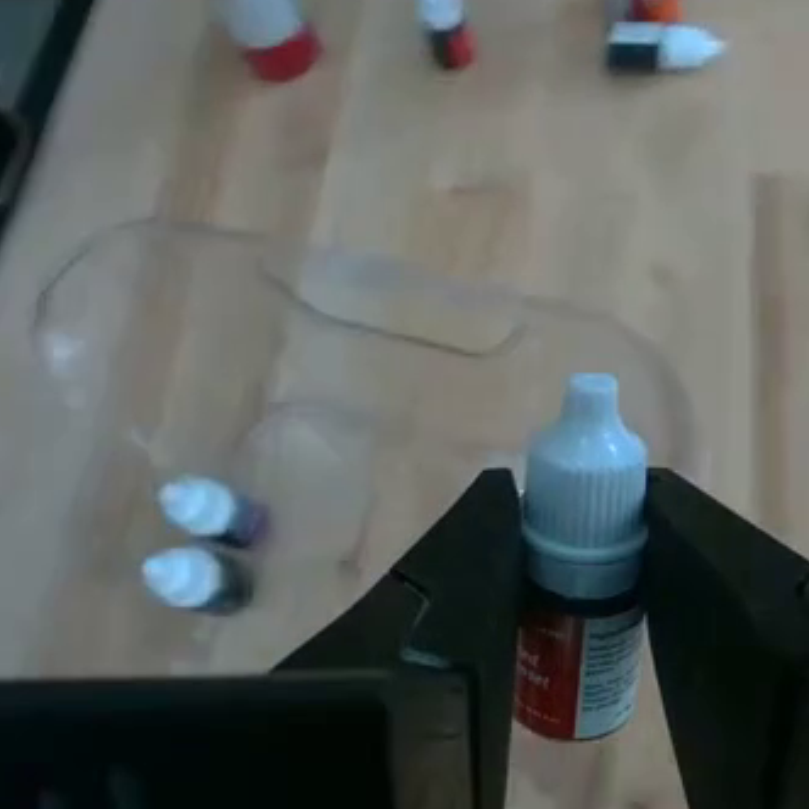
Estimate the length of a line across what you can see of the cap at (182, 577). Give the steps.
Physical size: about 2.3 cm
Opposite edges: (144, 577), (222, 577)
Size in pixels = 222 - 144 = 78 px
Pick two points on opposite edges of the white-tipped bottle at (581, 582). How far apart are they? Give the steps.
Physical size: about 4.8 cm
Opposite edges: (575, 739), (591, 374)
Size in pixels = sqrt((591 - 575)^2 + (739 - 374)^2) = 365 px
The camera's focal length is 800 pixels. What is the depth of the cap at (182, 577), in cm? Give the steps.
Depth = focal length * physical size / size in pixels = 800 * 2.3 / 78 = 23.6 cm
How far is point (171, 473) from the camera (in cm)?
29.7
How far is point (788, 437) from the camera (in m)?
0.276
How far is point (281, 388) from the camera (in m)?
0.304
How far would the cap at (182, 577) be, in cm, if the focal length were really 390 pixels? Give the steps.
Depth = focal length * physical size / size in pixels = 390 * 2.3 / 78 = 11.5 cm
